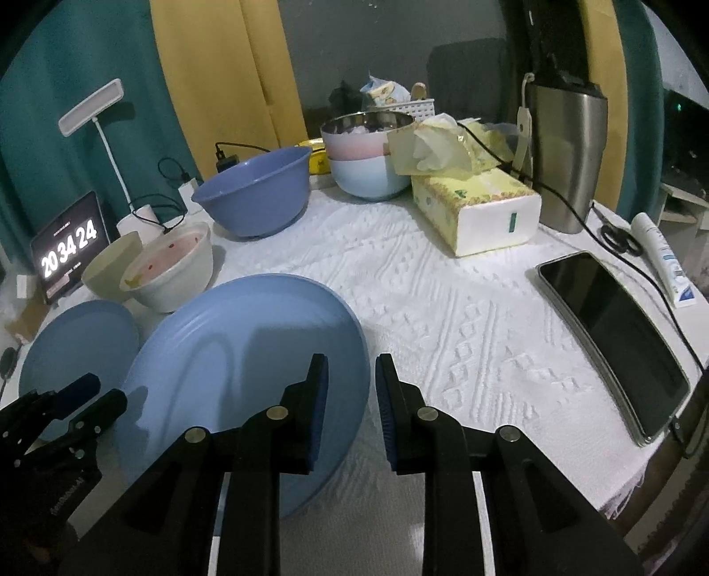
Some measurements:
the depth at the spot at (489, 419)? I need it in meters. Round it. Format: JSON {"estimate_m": 0.12}
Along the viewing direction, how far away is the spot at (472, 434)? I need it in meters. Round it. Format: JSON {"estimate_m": 0.07}
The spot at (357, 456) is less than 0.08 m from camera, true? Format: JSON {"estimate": false}
